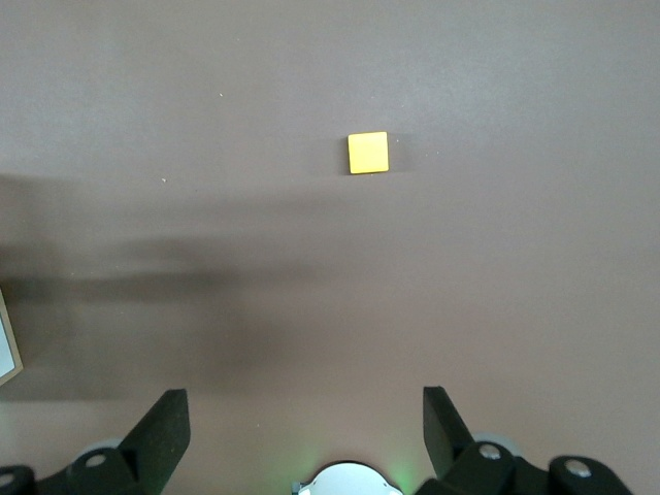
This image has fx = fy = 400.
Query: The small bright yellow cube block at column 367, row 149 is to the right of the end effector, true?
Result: yes
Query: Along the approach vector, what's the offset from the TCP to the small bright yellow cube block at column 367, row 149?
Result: about 38 cm
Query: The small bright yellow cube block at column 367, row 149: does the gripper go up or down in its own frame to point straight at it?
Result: up
